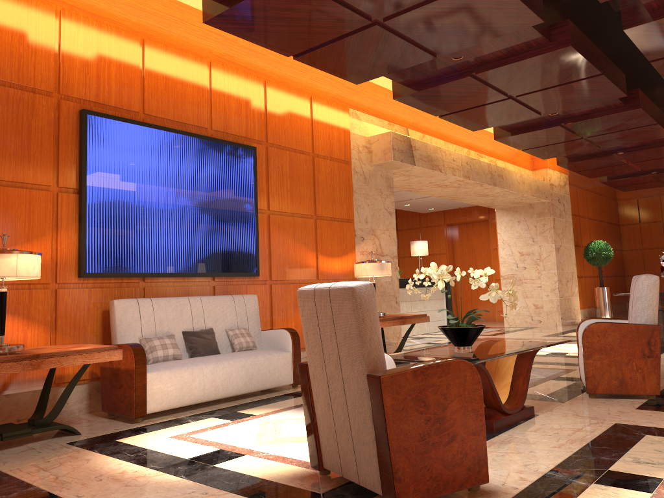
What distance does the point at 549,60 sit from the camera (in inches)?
241

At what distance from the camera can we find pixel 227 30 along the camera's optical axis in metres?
5.12

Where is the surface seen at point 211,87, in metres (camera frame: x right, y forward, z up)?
(-1.28, 6.14, 1.48)

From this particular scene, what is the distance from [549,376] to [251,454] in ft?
11.8

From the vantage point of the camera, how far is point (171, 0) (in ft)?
19.3

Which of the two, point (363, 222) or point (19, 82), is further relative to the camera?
point (363, 222)

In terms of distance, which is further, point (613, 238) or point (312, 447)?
point (613, 238)

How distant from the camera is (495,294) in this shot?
3.99m

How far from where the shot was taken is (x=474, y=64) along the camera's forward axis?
639 cm

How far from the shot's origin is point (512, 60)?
20.2 ft

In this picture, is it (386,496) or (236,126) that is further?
(236,126)

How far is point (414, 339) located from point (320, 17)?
23.3ft

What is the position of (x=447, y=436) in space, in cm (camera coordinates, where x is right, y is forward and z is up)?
(50, 248, -91)

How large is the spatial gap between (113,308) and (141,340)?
35cm

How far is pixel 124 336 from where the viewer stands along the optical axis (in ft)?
15.6

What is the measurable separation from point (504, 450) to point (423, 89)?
183 inches

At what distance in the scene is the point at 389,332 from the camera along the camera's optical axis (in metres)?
8.20

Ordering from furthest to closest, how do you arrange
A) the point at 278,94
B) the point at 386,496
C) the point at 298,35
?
the point at 278,94 → the point at 298,35 → the point at 386,496

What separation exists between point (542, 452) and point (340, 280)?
14.6 feet

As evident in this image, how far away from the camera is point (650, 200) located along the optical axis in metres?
17.6

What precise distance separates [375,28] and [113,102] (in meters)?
2.48

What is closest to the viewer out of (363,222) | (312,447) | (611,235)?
(312,447)

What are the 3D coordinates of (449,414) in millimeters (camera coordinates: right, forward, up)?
(512, 2500, -818)
